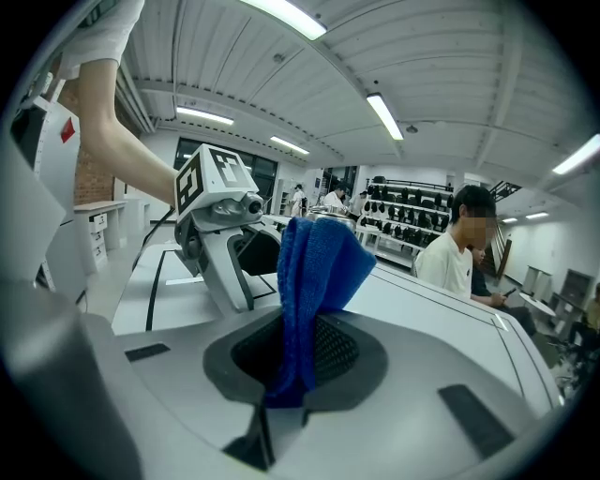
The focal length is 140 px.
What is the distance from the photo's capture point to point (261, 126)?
292.0cm

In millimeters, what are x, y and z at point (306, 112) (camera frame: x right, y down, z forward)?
(95, -2449, 2218)

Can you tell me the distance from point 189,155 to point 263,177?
8.280ft

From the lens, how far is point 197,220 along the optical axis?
0.12m

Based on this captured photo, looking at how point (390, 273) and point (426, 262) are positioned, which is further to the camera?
point (426, 262)

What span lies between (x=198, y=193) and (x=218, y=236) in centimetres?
4.6

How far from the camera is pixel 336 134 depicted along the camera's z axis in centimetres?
288.3

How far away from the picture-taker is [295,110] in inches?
86.41

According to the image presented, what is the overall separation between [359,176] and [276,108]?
4061mm

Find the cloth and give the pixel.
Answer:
(313, 271)

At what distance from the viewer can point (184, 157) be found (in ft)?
10.12

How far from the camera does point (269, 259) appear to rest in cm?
20.7

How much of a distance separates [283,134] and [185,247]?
13.756 feet

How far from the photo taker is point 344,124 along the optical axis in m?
2.39

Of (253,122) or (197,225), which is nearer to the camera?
(197,225)

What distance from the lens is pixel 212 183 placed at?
0.11 m

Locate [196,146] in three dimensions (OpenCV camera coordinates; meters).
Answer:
(-3.138, -2.713, 3.207)

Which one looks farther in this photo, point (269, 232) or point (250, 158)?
point (250, 158)
